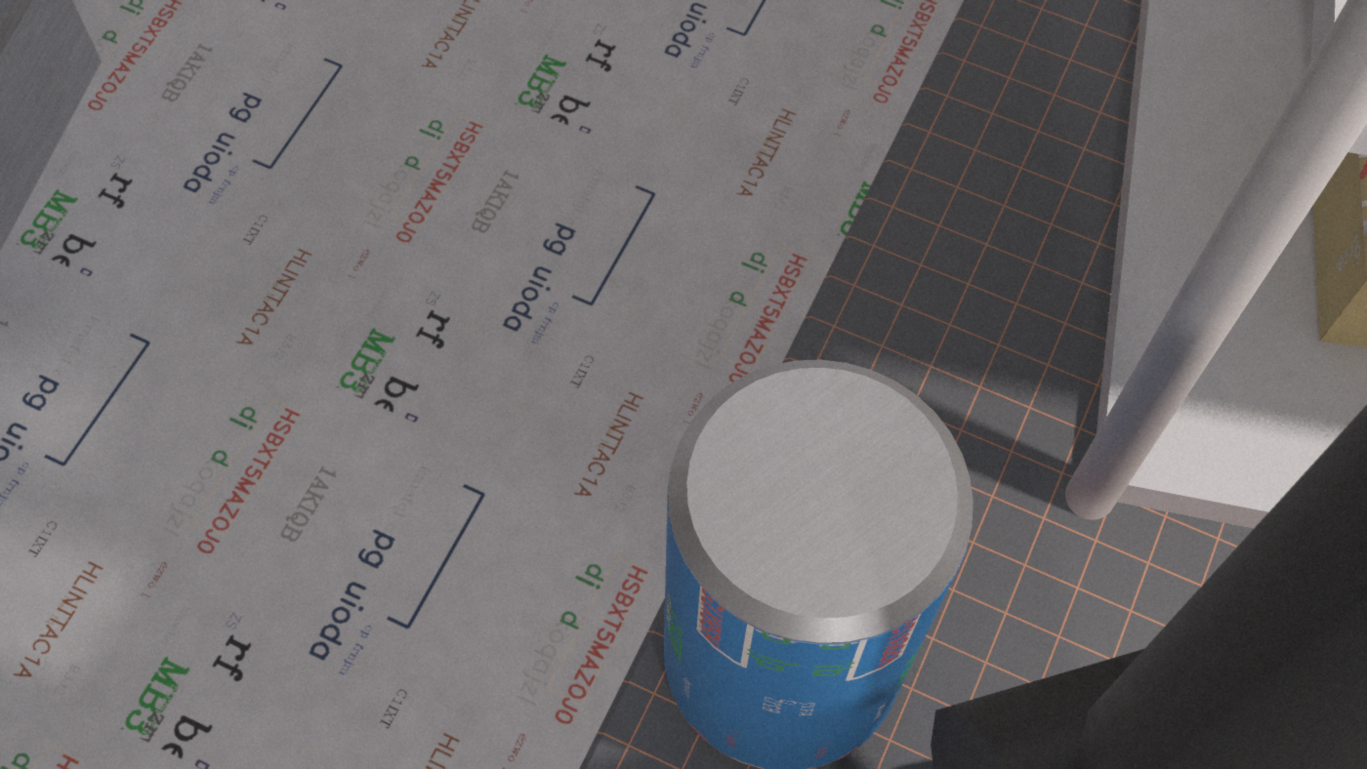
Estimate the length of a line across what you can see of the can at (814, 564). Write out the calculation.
Real span ~ 6.3 cm
Edges: (666, 561), (957, 568)
Span in the image = sqrt((957 - 666)**2 + (568 - 561)**2) = 291 px
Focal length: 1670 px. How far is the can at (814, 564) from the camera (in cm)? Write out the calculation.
Distance = focal length * real span / span in the image = 1670 * 6.3 / 291 = 36.2 cm
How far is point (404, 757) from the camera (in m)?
1.14
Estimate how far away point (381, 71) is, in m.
1.39
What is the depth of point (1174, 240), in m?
0.52
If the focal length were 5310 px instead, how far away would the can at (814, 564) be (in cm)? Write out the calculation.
Distance = focal length * real span / span in the image = 5310 * 6.3 / 291 = 115.0 cm
